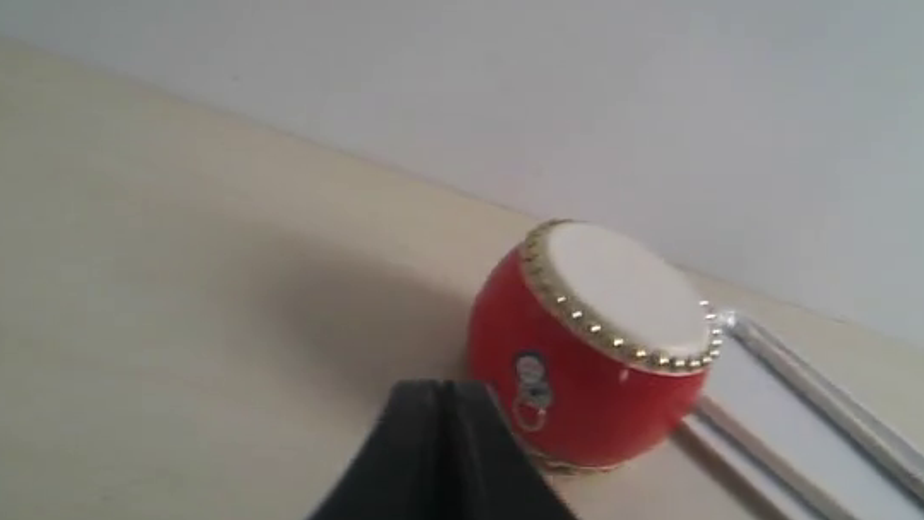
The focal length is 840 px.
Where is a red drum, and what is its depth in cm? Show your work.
Pixel: (592, 341)
Endpoints: (503, 260), (672, 429)
Span in the image = sqrt((672 - 503)**2 + (429 - 260)**2) = 239 px
Real span ~ 13.3 cm
Depth = focal length * real span / span in the image = 840 * 13.3 / 239 = 46.7 cm
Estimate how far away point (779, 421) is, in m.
0.635
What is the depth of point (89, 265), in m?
0.472
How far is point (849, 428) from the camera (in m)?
0.656
